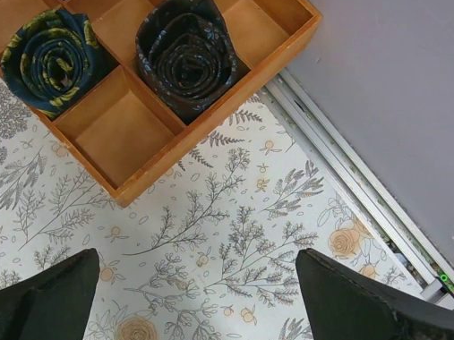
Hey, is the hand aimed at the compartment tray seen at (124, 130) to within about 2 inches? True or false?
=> False.
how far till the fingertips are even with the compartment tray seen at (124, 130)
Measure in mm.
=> 208
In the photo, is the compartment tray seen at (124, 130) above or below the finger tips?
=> Above.
